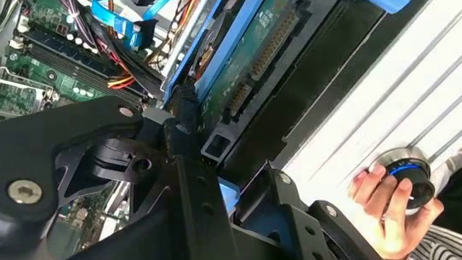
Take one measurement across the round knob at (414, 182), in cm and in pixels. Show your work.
True span ≈ 7.6 cm
Endpoints: (392, 148), (427, 202)
Span in pixels = √((427 - 392)² + (202 - 148)²) = 64 px
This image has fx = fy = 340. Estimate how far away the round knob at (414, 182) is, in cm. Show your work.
Depth = focal length × true span / span in pixels = 340 × 7.6 / 64 = 40.4 cm
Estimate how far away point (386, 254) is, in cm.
44.1
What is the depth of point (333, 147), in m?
0.435
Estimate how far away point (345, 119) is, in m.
0.415
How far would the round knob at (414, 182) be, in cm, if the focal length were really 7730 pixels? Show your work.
Depth = focal length × true span / span in pixels = 7730 × 7.6 / 64 = 917.9 cm
